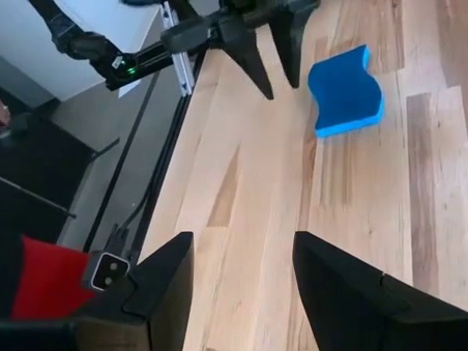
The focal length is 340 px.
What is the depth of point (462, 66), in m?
0.311
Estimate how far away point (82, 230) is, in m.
2.309
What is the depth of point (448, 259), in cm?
24.3
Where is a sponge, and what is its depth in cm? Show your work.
Position in the image: (346, 88)
Endpoints: (312, 100), (377, 82)
Apparent size = √((377 - 312)² + (100 - 82)²) = 67 px
Actual size ≈ 6.8 cm
Distance from the camera = focal length × actual size / apparent size = 340 × 6.8 / 67 = 34.5 cm
